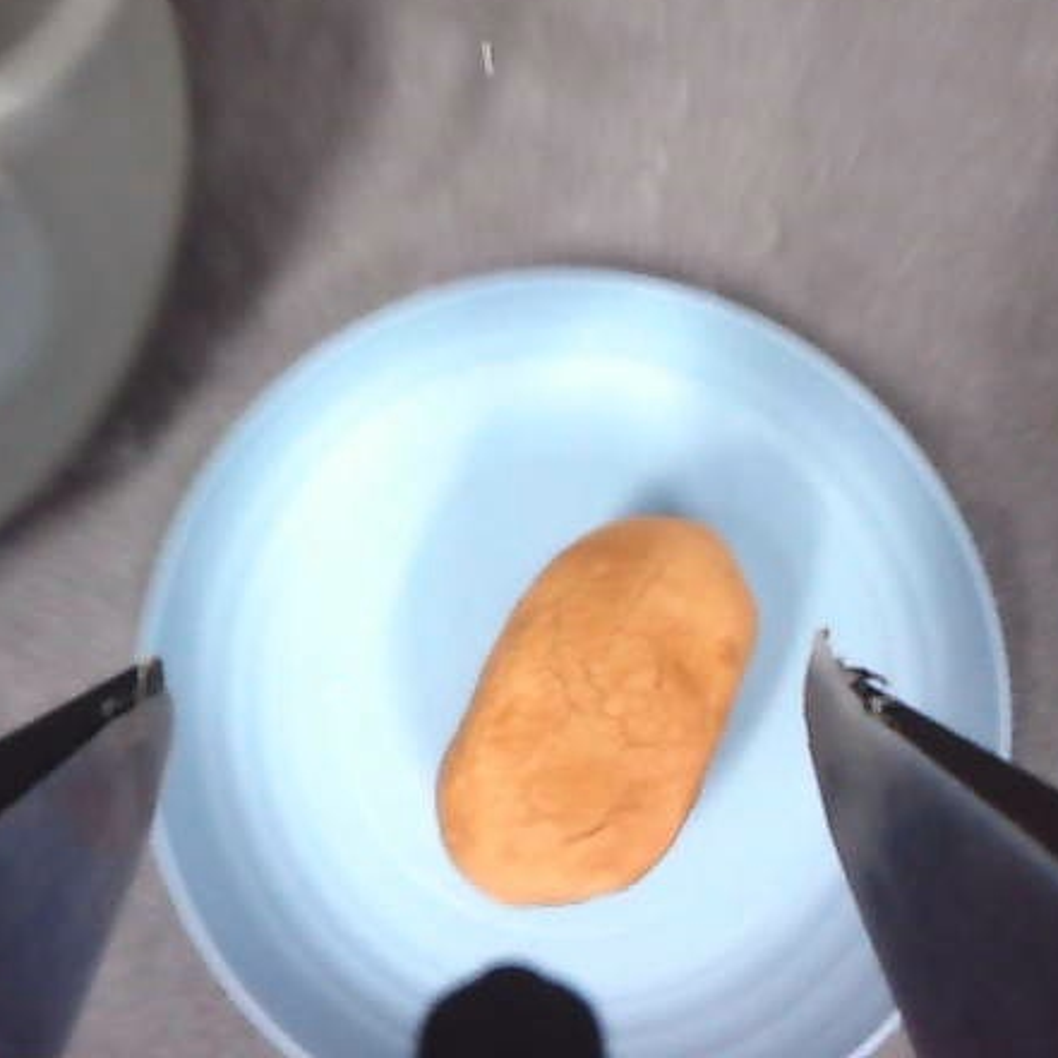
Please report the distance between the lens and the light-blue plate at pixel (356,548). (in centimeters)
28.1 centimeters.

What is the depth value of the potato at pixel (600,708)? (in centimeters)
21.5 centimeters.

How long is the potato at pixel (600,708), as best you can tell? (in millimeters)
86 millimeters.

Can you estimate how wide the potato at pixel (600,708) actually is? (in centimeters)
4.8 centimeters.

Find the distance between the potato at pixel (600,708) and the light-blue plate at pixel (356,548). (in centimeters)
9.2 centimeters.

